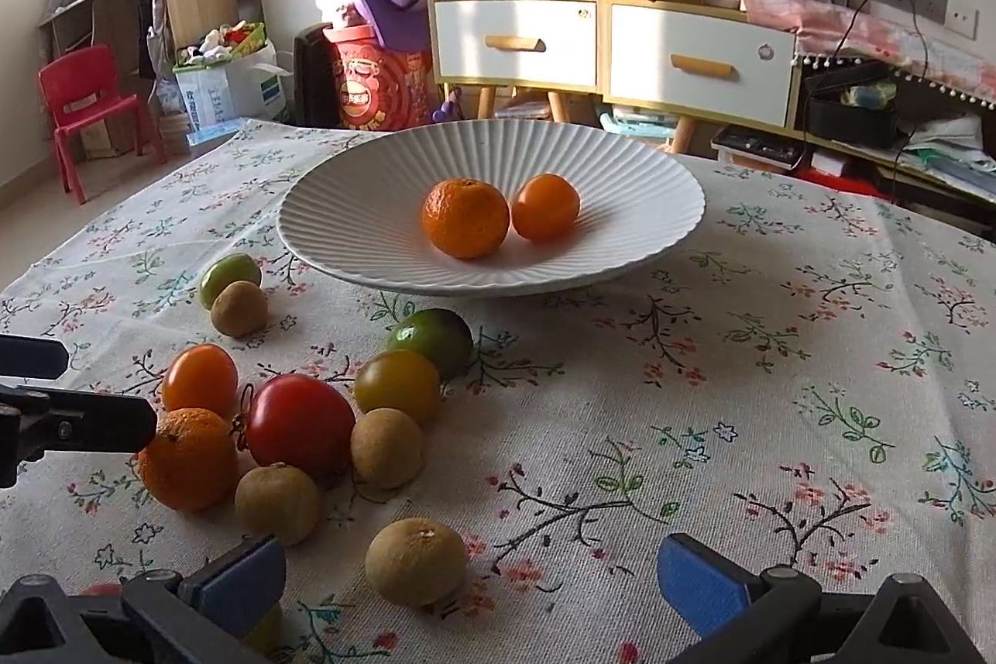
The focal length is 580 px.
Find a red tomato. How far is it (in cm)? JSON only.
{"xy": [301, 421], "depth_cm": 17.9}
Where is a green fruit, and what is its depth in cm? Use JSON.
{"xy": [438, 335], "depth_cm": 21.2}
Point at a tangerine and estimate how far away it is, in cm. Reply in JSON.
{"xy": [465, 215], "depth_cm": 25.8}
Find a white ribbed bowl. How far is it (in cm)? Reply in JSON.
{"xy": [348, 219], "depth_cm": 27.8}
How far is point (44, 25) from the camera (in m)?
1.46
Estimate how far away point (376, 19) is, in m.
1.10
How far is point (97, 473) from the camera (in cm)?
20.0
